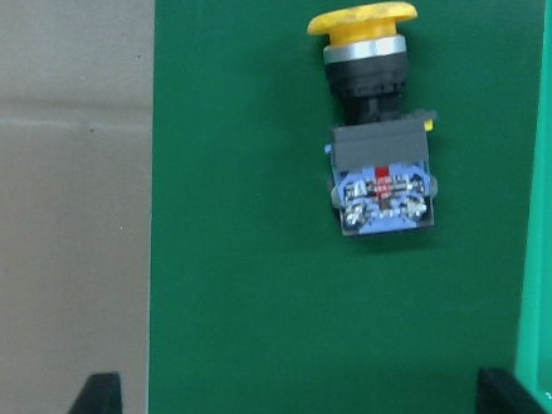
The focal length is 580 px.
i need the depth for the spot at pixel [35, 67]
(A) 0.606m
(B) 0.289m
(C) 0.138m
(B) 0.289m
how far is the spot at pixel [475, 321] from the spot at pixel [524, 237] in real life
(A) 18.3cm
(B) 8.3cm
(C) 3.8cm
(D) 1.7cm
(C) 3.8cm
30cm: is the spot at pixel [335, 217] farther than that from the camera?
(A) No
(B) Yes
(A) No
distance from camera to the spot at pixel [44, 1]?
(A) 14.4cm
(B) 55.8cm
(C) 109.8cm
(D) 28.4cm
(D) 28.4cm
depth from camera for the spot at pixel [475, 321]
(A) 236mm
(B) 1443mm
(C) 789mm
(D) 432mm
(A) 236mm
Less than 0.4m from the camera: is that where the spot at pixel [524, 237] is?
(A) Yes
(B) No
(A) Yes
